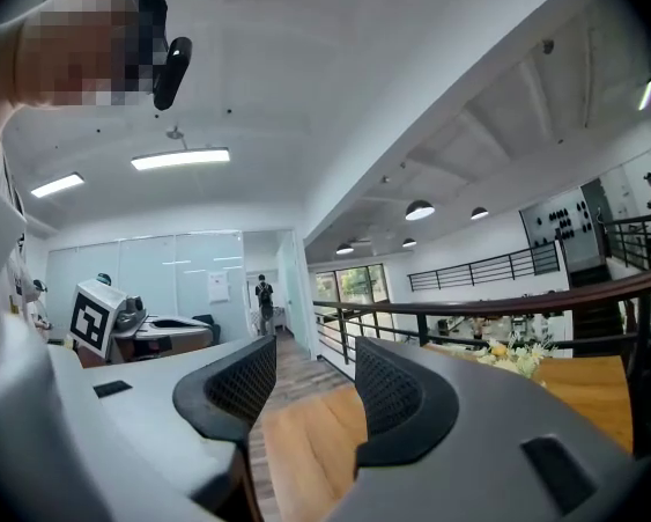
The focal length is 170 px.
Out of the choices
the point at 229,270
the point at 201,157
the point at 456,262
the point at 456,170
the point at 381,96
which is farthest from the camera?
the point at 456,262

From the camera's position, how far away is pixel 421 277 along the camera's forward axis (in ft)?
17.118

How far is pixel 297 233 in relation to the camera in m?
2.537

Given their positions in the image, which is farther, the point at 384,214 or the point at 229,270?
the point at 384,214

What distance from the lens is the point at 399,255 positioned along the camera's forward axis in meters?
5.534

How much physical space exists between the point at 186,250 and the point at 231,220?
0.737 m

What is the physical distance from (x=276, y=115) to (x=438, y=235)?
4.942 m

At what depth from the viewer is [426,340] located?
1.026 m

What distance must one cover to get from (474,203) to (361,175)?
4349 millimetres

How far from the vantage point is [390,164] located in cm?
102.0

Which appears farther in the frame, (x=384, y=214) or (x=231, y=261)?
(x=384, y=214)

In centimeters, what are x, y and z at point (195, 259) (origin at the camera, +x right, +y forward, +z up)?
(-169.0, 198.7, -0.8)

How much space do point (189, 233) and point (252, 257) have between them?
2059 mm

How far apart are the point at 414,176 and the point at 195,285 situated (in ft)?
13.746

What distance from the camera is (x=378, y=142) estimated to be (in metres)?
0.972

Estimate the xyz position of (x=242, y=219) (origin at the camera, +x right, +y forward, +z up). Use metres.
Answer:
(-1.176, 2.287, 0.577)

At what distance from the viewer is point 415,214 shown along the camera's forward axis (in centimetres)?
237.6

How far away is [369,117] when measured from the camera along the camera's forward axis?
0.989 metres

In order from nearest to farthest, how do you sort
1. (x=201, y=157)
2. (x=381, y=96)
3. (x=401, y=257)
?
(x=381, y=96), (x=201, y=157), (x=401, y=257)

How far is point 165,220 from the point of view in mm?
1889

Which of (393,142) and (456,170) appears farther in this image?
(456,170)

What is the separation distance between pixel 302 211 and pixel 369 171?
1.630 meters

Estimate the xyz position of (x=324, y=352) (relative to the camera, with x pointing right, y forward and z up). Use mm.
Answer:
(-14, 2455, -1349)
